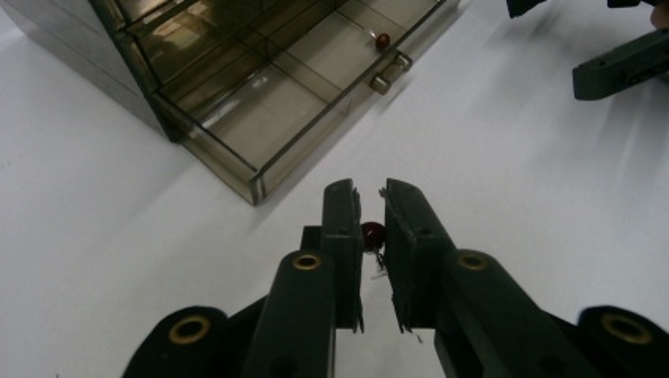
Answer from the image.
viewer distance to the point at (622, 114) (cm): 23.5
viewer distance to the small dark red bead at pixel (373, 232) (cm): 9.7
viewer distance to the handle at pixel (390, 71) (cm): 20.9
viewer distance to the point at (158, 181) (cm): 18.0
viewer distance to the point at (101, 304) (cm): 15.1
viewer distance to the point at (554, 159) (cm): 21.1
